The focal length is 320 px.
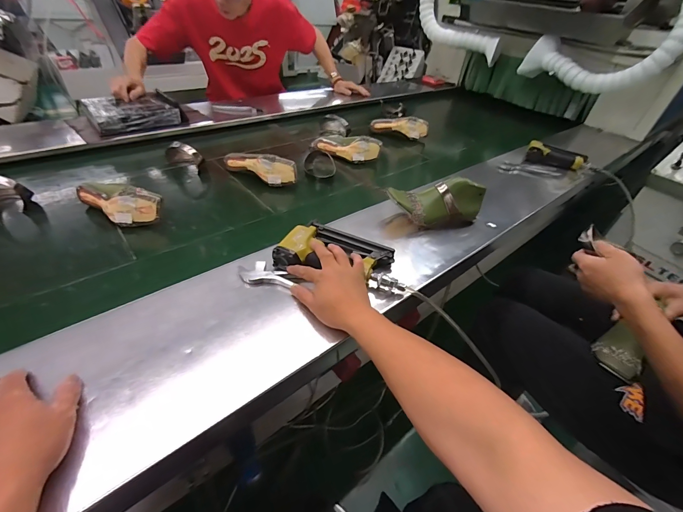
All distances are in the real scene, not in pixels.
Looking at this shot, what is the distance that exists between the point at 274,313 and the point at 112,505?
283mm

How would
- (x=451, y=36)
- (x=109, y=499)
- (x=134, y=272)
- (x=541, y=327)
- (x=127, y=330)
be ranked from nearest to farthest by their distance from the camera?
(x=109, y=499) → (x=127, y=330) → (x=134, y=272) → (x=541, y=327) → (x=451, y=36)

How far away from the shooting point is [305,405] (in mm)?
872

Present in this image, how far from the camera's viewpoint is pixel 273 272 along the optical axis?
0.56 metres

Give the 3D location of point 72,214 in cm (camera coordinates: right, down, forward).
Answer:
(-61.1, -9.5, 72.3)

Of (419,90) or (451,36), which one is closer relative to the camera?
(451,36)

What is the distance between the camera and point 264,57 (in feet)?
4.62

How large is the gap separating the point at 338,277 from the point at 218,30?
1.29 m

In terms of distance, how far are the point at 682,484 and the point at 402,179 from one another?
1.76 meters

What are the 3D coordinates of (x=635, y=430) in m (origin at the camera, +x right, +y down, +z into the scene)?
(0.541, 0.320, 0.585)

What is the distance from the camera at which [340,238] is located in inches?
24.76

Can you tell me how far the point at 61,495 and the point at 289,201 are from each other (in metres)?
0.72

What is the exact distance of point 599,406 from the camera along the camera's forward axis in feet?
2.06

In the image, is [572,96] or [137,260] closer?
[137,260]

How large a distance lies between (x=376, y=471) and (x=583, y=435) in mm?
582

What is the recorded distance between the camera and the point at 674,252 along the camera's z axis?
4.205 ft

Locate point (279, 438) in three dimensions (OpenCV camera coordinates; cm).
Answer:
(-18.5, 54.8, 95.7)

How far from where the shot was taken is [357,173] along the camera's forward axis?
0.98 m

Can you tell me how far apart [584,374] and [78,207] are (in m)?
1.17

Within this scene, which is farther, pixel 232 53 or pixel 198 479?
pixel 232 53

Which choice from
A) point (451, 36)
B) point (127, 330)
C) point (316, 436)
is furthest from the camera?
point (451, 36)

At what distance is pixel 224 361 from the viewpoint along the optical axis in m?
0.43

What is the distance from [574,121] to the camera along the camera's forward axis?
61.53 inches
